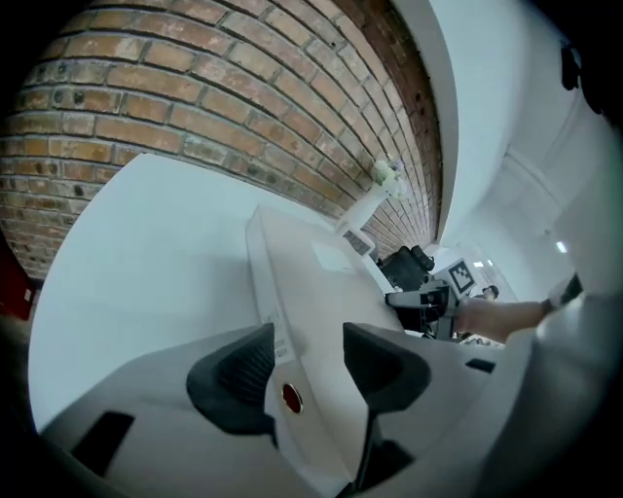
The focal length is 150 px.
How far is point (357,222) from where the picture was taken (cm)? Return JSON. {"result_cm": 56.8}
In terms of depth, which comes first from the camera: point (195,150) or point (427,135)? Return JSON. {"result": "point (195,150)"}
What's the distance from my viewpoint to point (236,183) (cm)? Return JSON. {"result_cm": 34.5}
What's the camera's distance to point (187,320) (cm)? Return JSON. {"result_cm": 11.0}
Kindly provide the distance between point (357,222) and point (223,238). Measure in cm. Return JSON. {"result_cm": 49.1}
How much distance separates the camera from point (223,238) (cm)? Return JSON. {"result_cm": 20.9}
Tell me how far into the scene point (350,123) sits, measured from the camera. Measure in cm. Return JSON. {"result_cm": 36.5}
